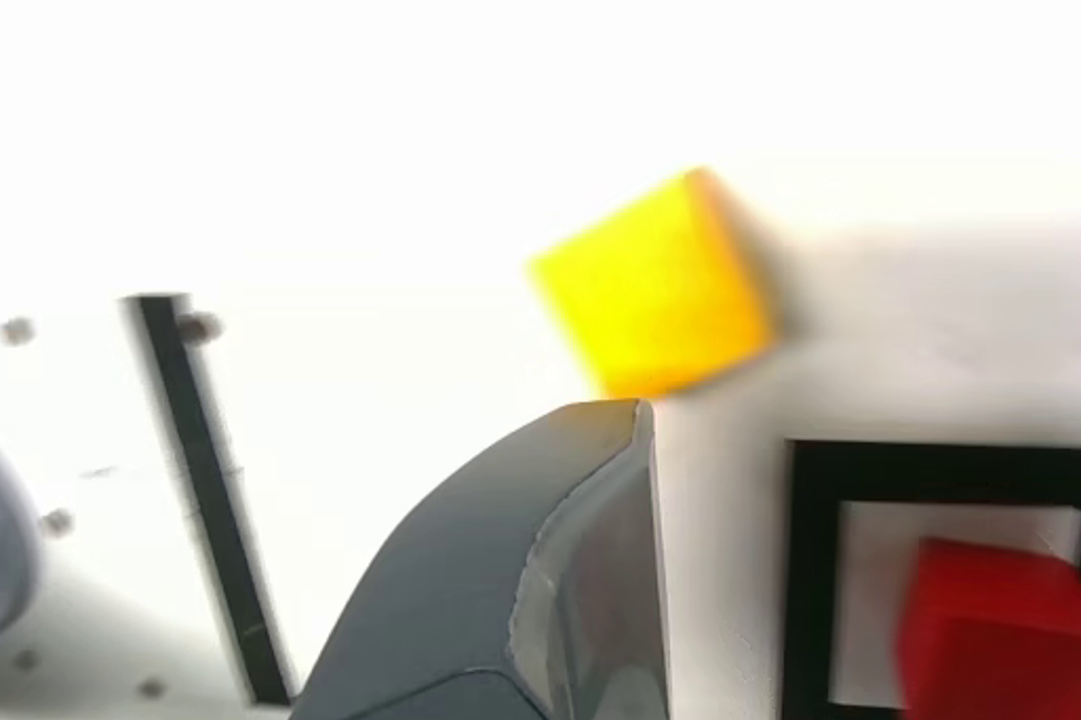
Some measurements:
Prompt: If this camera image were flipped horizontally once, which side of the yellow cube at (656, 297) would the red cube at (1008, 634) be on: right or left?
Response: left

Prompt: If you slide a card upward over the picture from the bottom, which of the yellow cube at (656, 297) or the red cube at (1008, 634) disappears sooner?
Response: the red cube

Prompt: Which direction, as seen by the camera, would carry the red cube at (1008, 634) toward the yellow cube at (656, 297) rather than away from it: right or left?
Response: left

